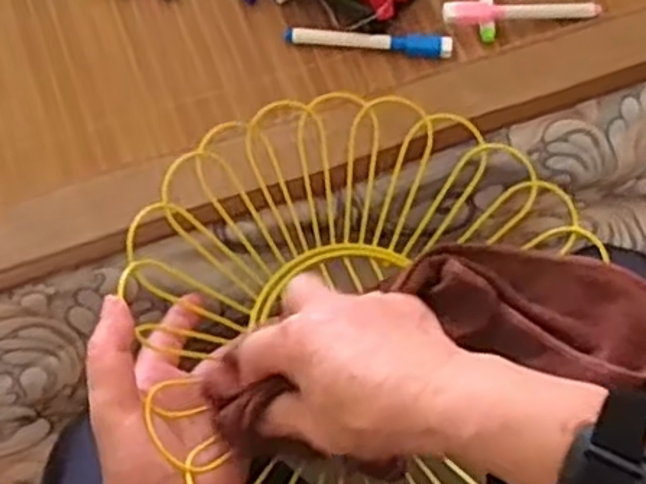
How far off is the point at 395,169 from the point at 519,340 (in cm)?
13.5

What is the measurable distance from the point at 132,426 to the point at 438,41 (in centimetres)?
32.7

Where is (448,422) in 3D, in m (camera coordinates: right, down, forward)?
(0.053, 0.076, 0.375)

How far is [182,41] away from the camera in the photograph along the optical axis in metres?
0.61

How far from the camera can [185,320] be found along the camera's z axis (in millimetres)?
533

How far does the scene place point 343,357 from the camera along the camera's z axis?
15.86 inches

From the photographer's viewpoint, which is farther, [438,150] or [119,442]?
[438,150]

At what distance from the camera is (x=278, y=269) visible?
562mm

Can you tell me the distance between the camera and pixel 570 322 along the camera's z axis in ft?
1.75

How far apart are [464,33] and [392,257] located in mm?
167

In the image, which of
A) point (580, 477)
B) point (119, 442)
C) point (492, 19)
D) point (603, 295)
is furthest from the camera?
point (492, 19)

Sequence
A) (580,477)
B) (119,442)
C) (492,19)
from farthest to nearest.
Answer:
(492,19)
(119,442)
(580,477)

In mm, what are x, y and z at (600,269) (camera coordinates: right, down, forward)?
(168, 17, 536)

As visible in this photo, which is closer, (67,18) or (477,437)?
(477,437)

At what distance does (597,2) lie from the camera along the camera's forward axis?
620mm

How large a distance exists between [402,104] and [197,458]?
0.25m

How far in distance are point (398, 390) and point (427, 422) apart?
1.8cm

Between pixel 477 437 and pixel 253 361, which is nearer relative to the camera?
pixel 477 437

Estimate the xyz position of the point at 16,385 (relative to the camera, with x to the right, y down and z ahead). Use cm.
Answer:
(-19.8, 9.2, 57.6)

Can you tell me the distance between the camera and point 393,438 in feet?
1.28

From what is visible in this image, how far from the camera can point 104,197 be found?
1.828ft

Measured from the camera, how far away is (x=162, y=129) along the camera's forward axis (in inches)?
22.72

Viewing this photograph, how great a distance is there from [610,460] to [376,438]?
0.10 metres
